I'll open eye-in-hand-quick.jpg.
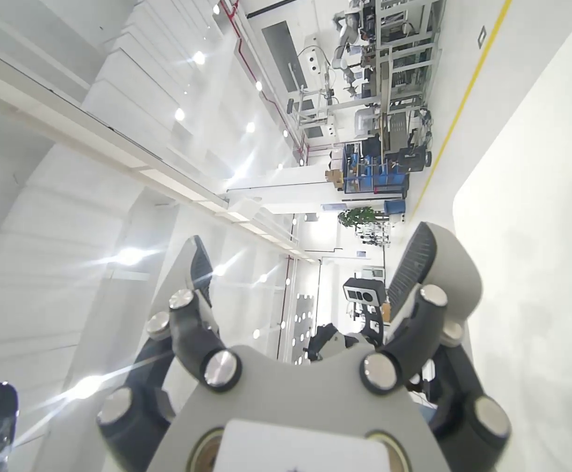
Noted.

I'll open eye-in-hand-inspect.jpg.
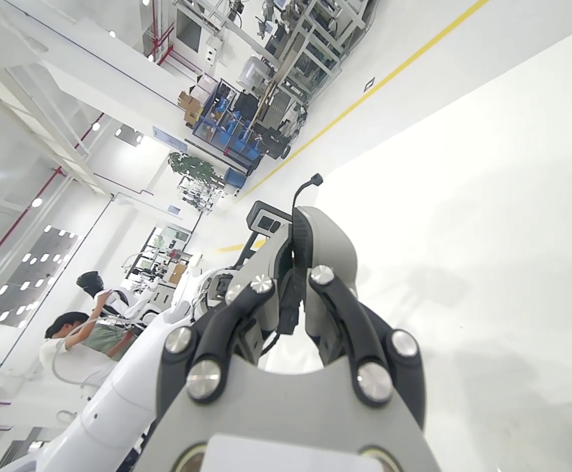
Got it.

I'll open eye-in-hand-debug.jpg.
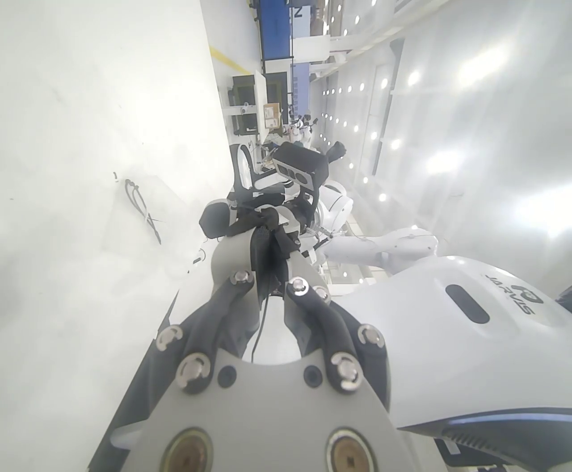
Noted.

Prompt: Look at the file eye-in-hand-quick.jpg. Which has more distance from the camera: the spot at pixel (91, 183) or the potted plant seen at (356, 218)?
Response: The potted plant seen at (356, 218)

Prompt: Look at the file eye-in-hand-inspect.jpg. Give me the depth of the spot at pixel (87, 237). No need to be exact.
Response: 5.9 metres

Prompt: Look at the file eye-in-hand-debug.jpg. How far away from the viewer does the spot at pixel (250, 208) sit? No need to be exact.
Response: 0.3 metres

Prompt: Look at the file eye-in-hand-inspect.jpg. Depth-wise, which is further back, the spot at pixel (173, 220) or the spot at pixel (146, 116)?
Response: The spot at pixel (173, 220)

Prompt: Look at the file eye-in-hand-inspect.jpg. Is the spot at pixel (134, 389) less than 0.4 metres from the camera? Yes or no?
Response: Yes

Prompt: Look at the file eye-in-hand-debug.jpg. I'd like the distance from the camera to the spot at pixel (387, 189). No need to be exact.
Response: 5.0 metres

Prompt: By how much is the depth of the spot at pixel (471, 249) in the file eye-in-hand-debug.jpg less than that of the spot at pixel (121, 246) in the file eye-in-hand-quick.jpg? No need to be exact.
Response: 0.7 metres

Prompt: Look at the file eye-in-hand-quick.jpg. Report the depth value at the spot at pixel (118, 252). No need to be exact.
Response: 4.3 metres

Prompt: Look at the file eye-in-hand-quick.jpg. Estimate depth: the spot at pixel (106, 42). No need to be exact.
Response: 3.4 metres

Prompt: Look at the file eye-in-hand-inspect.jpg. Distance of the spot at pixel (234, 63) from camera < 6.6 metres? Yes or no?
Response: Yes

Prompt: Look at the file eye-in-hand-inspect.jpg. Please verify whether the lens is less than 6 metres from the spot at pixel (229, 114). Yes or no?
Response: Yes

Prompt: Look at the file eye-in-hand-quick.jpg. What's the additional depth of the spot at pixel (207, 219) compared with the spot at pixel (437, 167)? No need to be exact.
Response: 3.0 metres

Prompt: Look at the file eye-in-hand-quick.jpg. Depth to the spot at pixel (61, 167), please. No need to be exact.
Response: 3.5 metres

